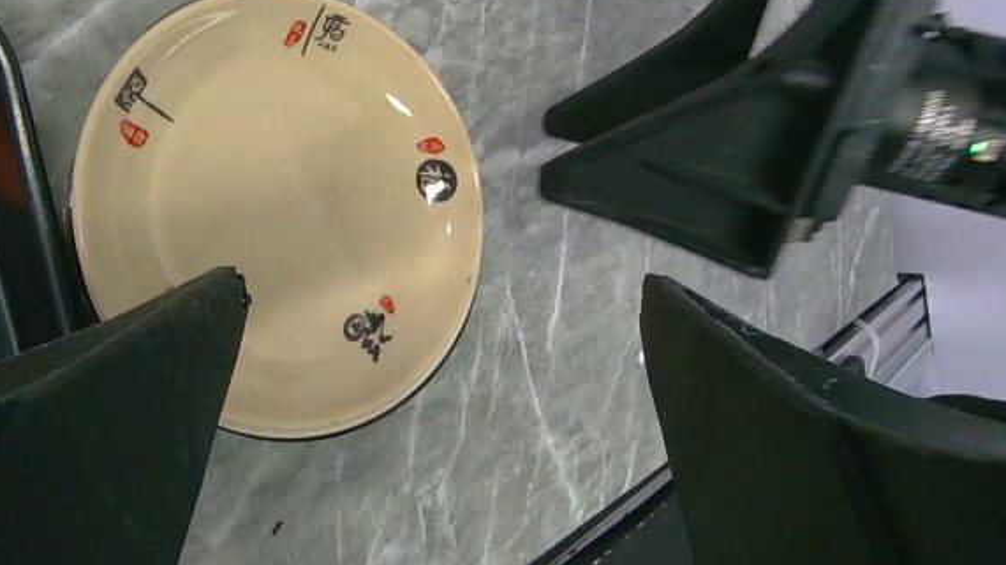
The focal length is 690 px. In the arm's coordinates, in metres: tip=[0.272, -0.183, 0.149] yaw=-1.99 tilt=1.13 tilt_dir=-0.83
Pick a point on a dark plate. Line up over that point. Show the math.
Dark plate: at (2, 275)
Spot straight below the gripper: (212, 278)
Error right in the image ≈ -0.066 m
Error up in the image ≈ 0.000 m
Image right, in the arm's axes = (cos(yaw), sin(yaw)) = (cos(-1.99), sin(-1.99)) = (-0.407, -0.913)
Image up, in the arm's axes = (-sin(yaw), cos(yaw)) = (0.913, -0.407)
Move = error right × image right + error up × image up = -0.066 × (-0.407, -0.913) + 0.000 × (0.913, -0.407) = (0.027, 0.060) m
Target = tip + move = (0.272, -0.183) + (0.027, 0.060) = (0.299, -0.123) m
Length of the move = √(0.027² + 0.060²) = 0.066 m
Lined up before the move (within 0.02 m)? 0.066 ≥ 0.02, so no
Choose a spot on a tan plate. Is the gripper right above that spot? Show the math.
Tan plate: at (272, 138)
Spot straight below the gripper: (212, 278)
Error right in the image ≈ 0.010 m
Error up in the image ≈ 0.051 m
Image right, in the arm's axes = (cos(yaw), sin(yaw)) = (cos(-1.99), sin(-1.99)) = (-0.407, -0.913)
Image up, in the arm's axes = (-sin(yaw), cos(yaw)) = (0.913, -0.407)
Move = error right × image right + error up × image up = 0.010 × (-0.407, -0.913) + 0.051 × (0.913, -0.407) = (0.042, -0.030) m
Target = tip + move = (0.272, -0.183) + (0.042, -0.030) = (0.314, -0.213) m
Length of the move = √(0.042² + (-0.030)²) = 0.052 m
Lined up (within 0.02 m)? 0.052 ≥ 0.02, so no
